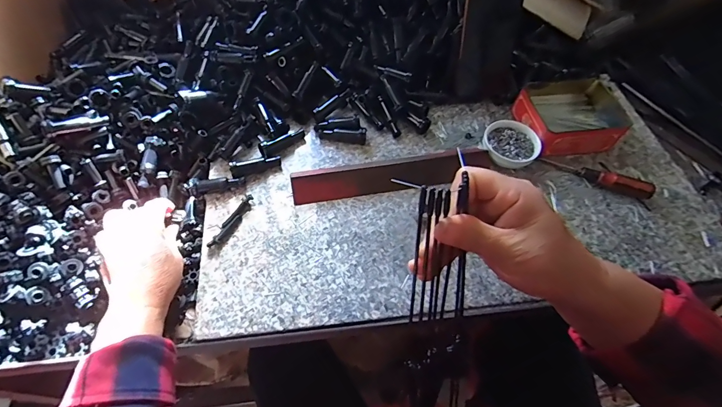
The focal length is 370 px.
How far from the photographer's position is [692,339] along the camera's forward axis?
0.905 ft

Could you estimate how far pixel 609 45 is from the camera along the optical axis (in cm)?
64.4

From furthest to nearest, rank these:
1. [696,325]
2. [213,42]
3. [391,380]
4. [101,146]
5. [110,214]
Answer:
[391,380]
[213,42]
[101,146]
[110,214]
[696,325]

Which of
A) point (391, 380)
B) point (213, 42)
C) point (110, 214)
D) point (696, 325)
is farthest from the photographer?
point (391, 380)

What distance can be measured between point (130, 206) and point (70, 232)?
0.066 metres

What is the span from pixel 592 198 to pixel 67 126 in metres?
0.662

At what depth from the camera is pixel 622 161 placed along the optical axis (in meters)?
0.535

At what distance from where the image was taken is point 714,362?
0.277 metres

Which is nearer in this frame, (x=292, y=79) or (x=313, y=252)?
(x=313, y=252)

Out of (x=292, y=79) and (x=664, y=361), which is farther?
(x=292, y=79)

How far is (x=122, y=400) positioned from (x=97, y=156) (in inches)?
11.94

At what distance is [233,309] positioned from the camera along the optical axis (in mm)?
395

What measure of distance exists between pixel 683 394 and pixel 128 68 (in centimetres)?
68.1

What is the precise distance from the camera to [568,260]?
246mm

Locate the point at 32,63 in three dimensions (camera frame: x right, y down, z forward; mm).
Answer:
(-483, -205, 511)

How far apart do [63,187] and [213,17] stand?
1.028ft

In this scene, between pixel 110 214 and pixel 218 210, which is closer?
pixel 110 214

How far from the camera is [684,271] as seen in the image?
0.455 meters

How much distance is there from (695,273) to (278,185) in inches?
20.04

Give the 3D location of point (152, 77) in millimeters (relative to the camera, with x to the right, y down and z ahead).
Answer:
(-284, -171, 481)

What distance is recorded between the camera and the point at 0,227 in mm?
376

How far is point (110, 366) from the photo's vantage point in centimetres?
28.8

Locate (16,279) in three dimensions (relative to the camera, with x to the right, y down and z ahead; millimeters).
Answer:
(-355, 78, 368)
